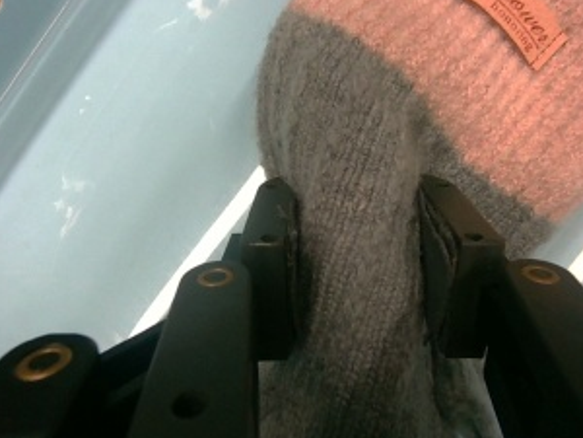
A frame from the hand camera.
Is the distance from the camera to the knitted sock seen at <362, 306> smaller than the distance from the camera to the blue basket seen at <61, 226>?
yes

